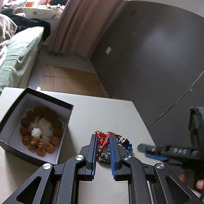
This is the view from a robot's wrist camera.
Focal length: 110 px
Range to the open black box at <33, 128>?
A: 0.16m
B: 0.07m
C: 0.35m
A: 0.16m
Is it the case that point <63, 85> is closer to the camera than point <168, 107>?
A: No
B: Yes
A: No
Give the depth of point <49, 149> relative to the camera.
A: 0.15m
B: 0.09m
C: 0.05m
A: 0.15m
